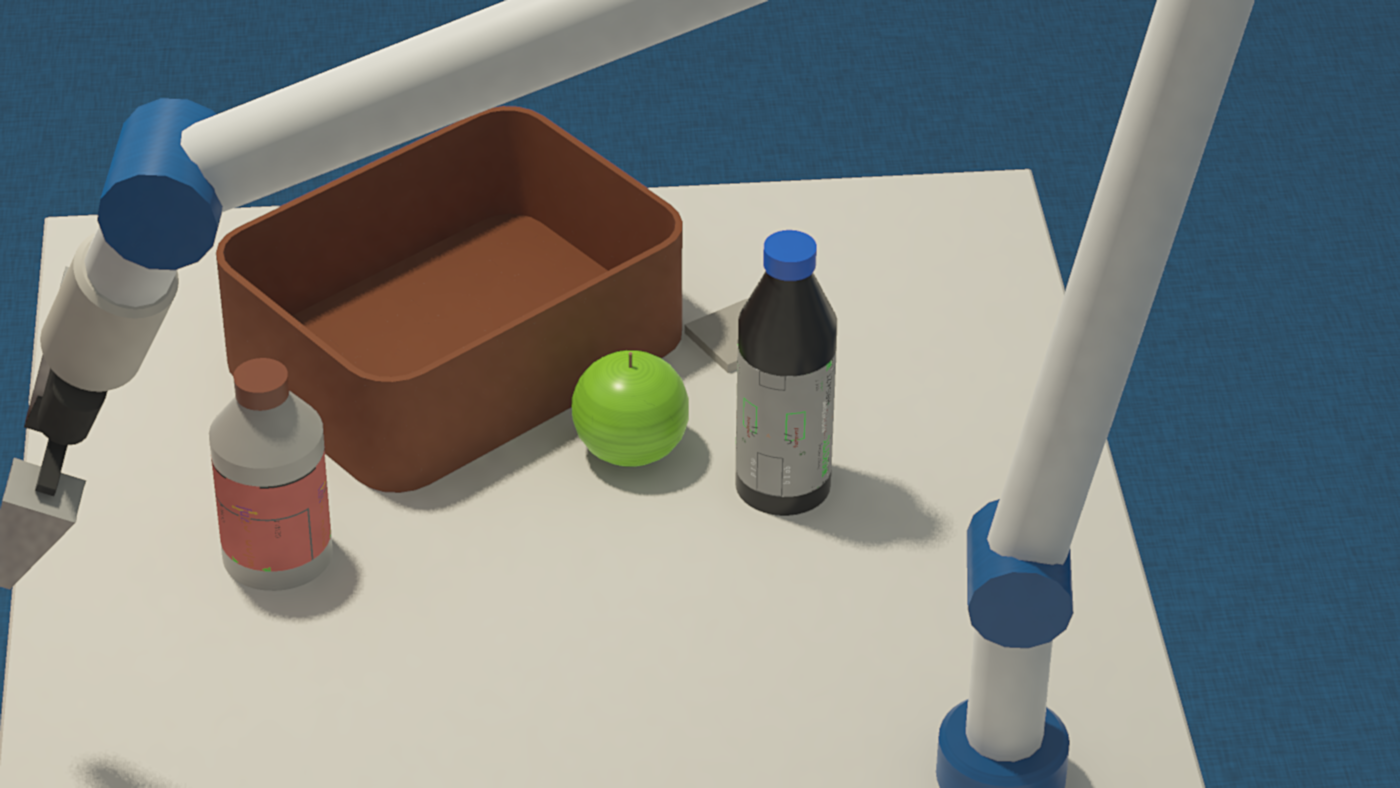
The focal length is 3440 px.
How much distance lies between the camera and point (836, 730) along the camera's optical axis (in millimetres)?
1880

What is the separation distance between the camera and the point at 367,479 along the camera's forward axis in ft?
6.65

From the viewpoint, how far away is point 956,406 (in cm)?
209.2

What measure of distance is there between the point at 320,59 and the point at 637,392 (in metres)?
1.82

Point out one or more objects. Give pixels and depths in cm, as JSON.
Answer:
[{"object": "bottle", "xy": [270, 482], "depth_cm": 190.9}]

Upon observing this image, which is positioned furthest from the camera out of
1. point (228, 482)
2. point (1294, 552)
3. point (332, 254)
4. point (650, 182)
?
point (650, 182)

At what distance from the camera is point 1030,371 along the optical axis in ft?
6.95

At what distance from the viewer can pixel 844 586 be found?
6.456ft

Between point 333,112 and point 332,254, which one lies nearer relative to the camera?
point 333,112

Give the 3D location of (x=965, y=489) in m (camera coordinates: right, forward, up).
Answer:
(0.157, 2.033, -0.056)

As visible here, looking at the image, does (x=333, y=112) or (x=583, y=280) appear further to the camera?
(x=583, y=280)

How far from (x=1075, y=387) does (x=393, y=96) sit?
371 mm

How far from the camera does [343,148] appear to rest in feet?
4.95

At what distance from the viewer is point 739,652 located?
192.6 centimetres

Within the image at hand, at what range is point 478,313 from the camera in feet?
7.06

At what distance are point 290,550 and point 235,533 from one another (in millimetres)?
32

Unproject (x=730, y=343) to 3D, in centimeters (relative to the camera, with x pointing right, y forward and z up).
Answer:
(1.9, 212.5, 3.1)

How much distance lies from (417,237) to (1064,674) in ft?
1.76
